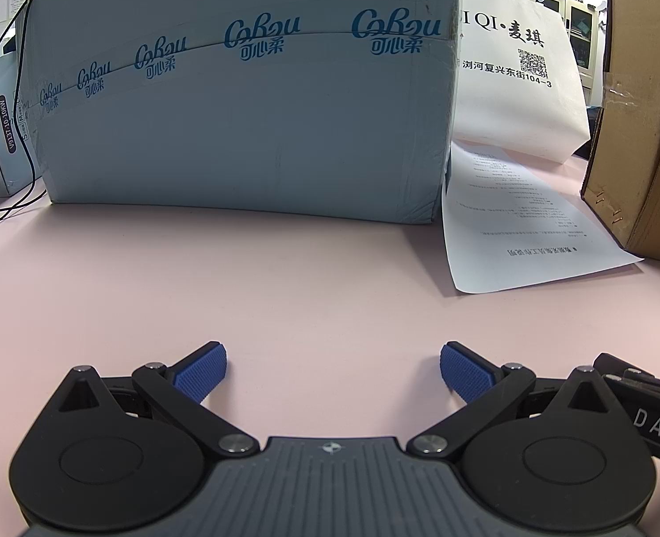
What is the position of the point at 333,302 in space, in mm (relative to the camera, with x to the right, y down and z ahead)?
(1, 8, 81)

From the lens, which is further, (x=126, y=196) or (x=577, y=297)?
(x=126, y=196)

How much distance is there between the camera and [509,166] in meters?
0.158

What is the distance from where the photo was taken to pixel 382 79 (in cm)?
7.9

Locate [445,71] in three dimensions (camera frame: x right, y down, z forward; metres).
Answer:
(0.031, -0.052, 0.073)

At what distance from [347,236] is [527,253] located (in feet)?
0.196

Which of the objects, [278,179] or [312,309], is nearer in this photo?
[312,309]

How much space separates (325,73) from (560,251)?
0.095 m

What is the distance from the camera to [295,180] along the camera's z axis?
0.345ft

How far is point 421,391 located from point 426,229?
59 mm

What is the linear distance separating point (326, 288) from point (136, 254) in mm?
73

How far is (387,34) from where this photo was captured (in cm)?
7.0

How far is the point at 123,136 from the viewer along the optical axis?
10.5 centimetres

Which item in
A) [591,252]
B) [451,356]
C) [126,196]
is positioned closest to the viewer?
[451,356]

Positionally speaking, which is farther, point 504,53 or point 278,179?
point 504,53

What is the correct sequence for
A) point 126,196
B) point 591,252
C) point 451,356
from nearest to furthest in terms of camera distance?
point 451,356
point 591,252
point 126,196

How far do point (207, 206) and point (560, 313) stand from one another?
0.124m

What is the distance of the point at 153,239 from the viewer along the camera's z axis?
108mm

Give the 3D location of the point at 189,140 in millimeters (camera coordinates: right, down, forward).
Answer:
(-49, -44, 102)

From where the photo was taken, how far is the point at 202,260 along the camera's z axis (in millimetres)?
97

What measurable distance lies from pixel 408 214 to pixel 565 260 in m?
0.057

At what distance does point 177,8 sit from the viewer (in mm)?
72

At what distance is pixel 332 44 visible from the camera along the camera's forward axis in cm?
7.5
